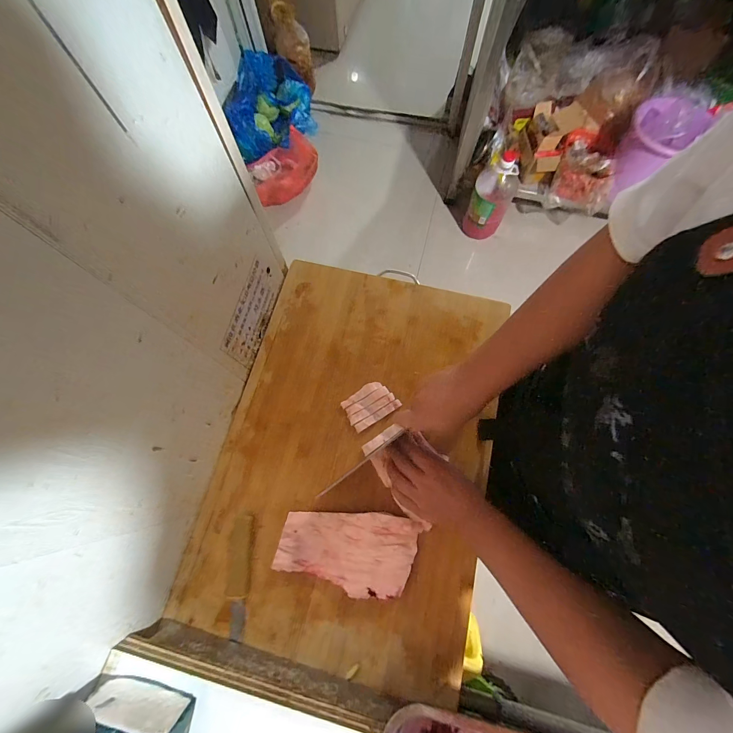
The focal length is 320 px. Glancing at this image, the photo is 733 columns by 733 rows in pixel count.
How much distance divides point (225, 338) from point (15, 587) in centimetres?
28.5

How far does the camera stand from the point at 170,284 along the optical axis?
30.5 cm

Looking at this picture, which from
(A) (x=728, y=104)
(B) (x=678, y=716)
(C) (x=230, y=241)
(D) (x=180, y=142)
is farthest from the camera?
(A) (x=728, y=104)

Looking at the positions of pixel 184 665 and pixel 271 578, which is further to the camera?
pixel 271 578

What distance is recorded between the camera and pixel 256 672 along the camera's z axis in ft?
1.170

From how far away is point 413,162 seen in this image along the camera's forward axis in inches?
59.67

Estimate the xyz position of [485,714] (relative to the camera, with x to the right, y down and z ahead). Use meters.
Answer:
(0.188, 0.550, 0.504)

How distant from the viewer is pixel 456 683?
0.386m

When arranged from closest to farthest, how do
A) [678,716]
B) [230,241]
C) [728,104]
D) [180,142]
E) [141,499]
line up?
1. [678,716]
2. [180,142]
3. [141,499]
4. [230,241]
5. [728,104]

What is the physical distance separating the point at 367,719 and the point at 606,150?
70.57 inches

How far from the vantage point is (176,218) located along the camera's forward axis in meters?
0.296

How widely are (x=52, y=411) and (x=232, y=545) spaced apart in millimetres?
303

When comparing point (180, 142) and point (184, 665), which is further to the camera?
point (184, 665)

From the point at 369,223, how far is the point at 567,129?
2.747 feet

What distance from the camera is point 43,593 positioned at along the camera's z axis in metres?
0.248

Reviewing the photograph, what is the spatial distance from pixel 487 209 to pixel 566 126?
42.3 centimetres

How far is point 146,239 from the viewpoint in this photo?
0.270 meters

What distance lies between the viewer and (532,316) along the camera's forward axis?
33.6 cm

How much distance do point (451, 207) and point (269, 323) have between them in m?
1.209

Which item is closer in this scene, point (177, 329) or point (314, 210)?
point (177, 329)

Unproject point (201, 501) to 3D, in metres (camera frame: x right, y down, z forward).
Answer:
(-0.235, 0.191, 0.453)

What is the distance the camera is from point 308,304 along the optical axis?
54.0cm

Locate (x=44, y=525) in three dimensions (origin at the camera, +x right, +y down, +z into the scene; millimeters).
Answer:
(-238, 118, 236)
